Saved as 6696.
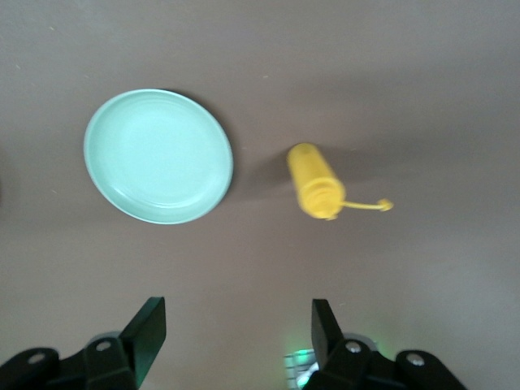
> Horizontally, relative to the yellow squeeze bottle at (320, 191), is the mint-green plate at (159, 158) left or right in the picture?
left
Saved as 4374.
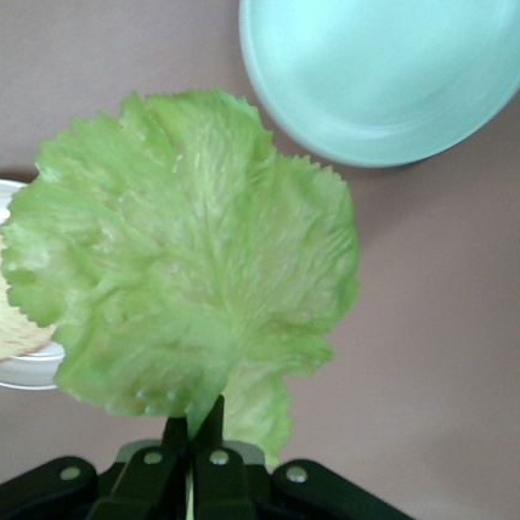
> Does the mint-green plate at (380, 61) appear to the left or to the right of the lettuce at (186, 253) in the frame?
right
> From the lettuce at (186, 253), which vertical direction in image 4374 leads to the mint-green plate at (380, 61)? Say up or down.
up
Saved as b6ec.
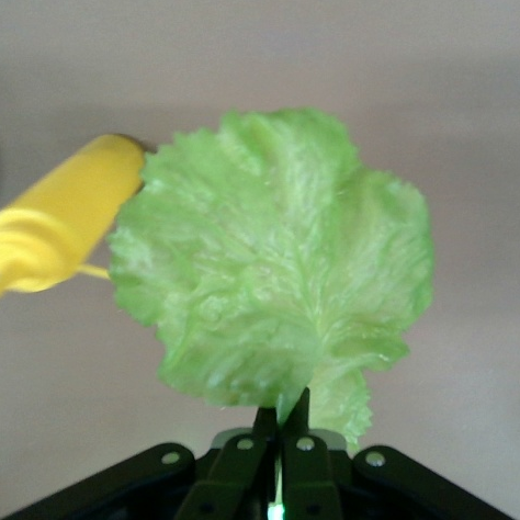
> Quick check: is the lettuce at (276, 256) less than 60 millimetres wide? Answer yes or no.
no
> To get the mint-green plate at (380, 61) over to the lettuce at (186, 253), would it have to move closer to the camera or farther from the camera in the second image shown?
closer
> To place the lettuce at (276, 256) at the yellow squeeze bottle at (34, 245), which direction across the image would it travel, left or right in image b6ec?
left
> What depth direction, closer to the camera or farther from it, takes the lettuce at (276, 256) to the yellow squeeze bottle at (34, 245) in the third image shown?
farther
